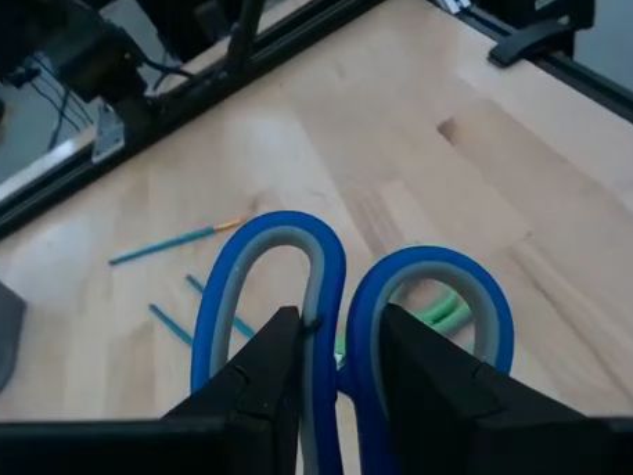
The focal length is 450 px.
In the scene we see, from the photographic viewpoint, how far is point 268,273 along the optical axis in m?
0.347

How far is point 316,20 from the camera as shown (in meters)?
0.544

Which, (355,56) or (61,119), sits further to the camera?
(61,119)

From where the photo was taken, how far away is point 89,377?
360mm

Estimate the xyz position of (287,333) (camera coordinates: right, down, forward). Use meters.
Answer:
(-0.006, 0.019, 0.088)

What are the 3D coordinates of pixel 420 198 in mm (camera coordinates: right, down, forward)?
(75, -28, 329)

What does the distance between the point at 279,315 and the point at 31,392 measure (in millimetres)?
386

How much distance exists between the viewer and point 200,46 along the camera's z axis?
80.6 cm

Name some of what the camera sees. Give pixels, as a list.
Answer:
- blue scissors [353,313]

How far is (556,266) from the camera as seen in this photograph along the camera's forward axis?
25.7 cm

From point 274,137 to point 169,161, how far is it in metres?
0.146

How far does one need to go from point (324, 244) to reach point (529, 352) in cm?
17.9

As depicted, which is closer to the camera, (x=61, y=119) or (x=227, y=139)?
(x=227, y=139)

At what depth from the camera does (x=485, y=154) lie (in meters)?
0.328

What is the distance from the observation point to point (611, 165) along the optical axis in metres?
0.282

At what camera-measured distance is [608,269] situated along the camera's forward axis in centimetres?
24.5

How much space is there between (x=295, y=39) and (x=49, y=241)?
0.387 meters

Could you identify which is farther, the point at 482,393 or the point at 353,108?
the point at 353,108
